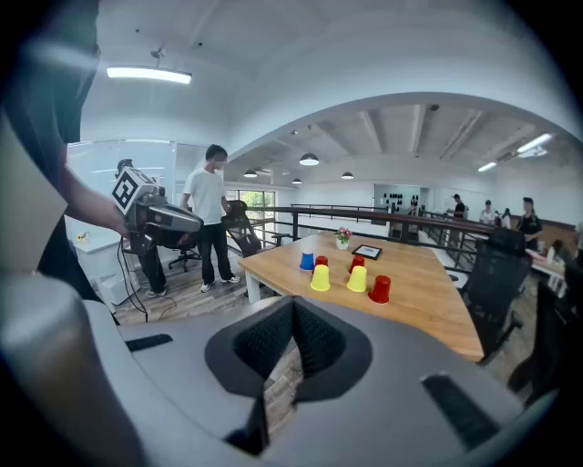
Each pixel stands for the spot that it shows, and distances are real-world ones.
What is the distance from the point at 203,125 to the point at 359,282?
3.674 meters

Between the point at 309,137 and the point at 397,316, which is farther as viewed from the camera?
the point at 309,137

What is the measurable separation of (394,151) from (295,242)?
6024mm

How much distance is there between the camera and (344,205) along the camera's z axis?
6085 millimetres

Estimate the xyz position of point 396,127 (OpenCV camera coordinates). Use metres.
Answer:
(3.065, -3.074, 2.944)

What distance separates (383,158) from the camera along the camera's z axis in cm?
464.9

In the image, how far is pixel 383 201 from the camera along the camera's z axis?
540.8 cm

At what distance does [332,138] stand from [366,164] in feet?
6.955

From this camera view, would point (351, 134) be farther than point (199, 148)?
Yes

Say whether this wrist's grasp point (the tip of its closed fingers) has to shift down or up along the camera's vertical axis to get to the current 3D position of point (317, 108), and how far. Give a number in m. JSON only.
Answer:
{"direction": "up", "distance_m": 1.484}

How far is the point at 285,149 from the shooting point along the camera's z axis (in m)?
4.814

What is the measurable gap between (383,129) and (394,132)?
0.425 m

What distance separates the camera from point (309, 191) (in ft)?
22.625

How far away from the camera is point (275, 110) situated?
1.715 metres

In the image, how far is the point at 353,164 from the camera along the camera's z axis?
17.532ft

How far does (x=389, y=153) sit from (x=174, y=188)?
7.009 m

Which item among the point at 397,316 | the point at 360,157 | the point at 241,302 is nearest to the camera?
the point at 397,316

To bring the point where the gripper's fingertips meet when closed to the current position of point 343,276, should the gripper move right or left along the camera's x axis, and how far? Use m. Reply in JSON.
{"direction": "right", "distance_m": 0.220}

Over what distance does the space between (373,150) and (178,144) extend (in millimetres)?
6197

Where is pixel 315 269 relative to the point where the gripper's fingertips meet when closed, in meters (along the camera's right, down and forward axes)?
(0.087, 0.089, 0.382)

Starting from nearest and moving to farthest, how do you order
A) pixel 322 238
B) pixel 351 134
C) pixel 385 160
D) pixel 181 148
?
1. pixel 322 238
2. pixel 181 148
3. pixel 351 134
4. pixel 385 160

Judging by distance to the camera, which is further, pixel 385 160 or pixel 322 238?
pixel 385 160

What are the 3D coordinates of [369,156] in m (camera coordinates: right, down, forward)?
(3.139, -3.074, 4.903)

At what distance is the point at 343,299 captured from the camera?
16.29 inches

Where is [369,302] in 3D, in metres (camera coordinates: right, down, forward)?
(0.247, 0.235, 0.387)

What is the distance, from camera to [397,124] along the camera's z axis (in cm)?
282.1

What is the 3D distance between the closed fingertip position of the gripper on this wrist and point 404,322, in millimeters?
416
